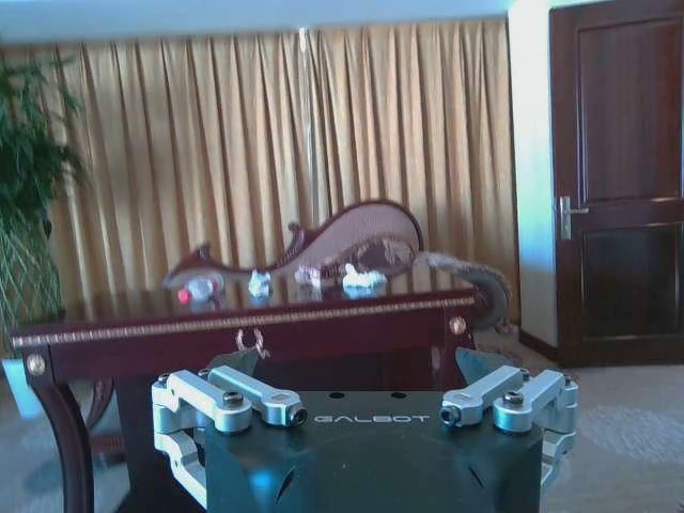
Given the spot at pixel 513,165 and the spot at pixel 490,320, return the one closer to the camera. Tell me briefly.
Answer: The spot at pixel 490,320, by the look of it.
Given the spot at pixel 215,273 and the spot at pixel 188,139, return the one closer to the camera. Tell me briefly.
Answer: The spot at pixel 215,273, by the look of it.
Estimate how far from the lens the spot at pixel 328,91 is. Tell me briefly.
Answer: Approximately 10.2ft.
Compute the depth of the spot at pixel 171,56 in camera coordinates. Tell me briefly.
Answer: 9.8ft or so.
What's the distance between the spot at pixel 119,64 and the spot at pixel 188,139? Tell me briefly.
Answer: Around 2.3ft.
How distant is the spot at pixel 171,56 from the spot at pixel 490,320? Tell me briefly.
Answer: Roughly 9.2ft in a straight line.
